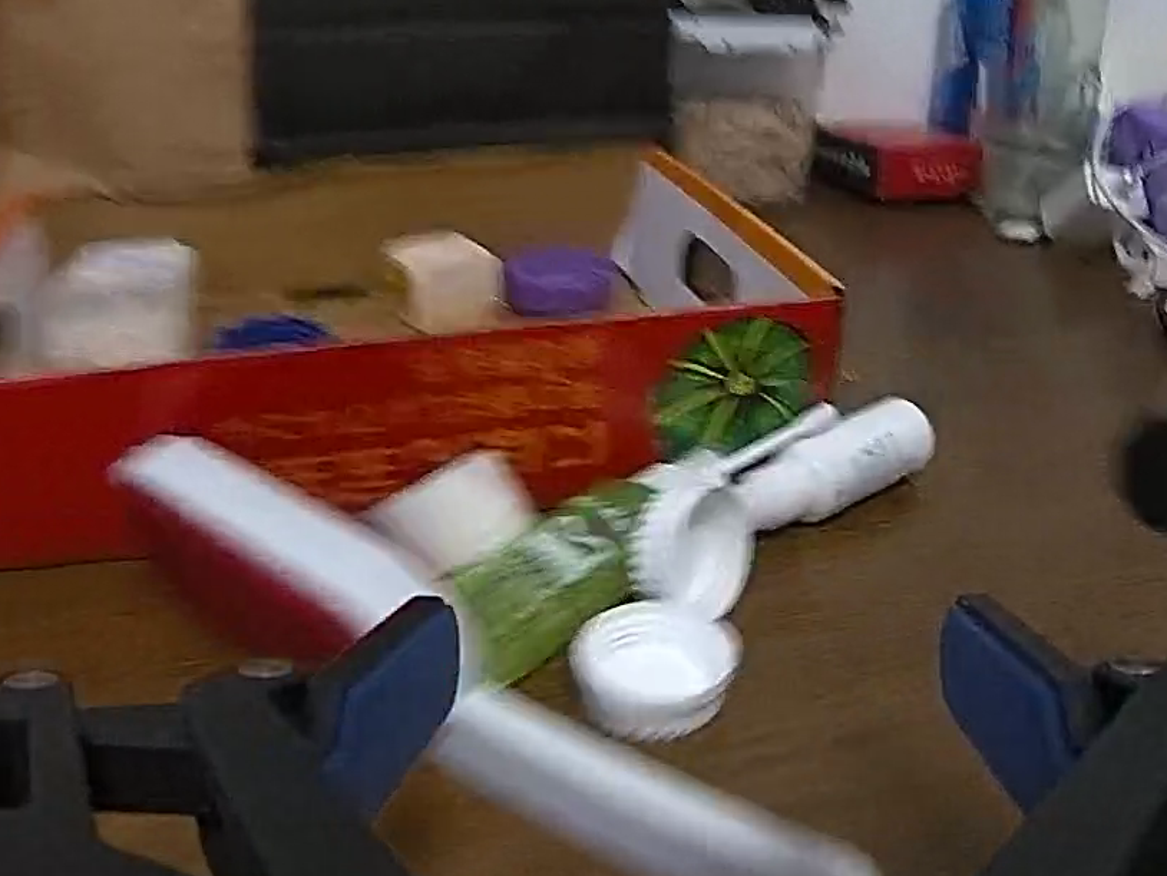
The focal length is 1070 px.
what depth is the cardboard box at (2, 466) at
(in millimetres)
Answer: Approximately 280 mm.
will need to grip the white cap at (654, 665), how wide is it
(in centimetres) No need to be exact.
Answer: Approximately 4 cm.
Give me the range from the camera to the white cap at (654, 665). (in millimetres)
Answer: Approximately 267 mm.
